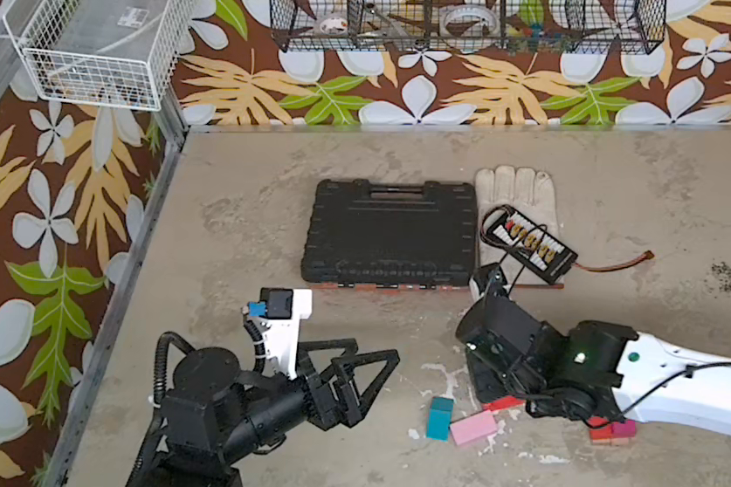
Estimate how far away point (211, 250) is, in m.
1.07
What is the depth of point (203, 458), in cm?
56.6
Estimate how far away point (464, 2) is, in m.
1.03
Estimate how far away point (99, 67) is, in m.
0.78
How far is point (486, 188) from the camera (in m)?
1.13
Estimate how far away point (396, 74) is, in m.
1.18
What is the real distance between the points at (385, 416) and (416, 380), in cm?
6.5
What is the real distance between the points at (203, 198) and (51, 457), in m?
0.45
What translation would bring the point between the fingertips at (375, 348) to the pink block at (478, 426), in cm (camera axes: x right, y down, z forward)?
12.1, 14.1, 14.9
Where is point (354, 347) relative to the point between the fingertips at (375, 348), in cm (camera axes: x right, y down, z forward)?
-3.0, 0.8, 3.7
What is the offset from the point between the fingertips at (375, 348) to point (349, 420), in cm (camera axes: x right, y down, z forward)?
-1.4, 4.6, -9.6
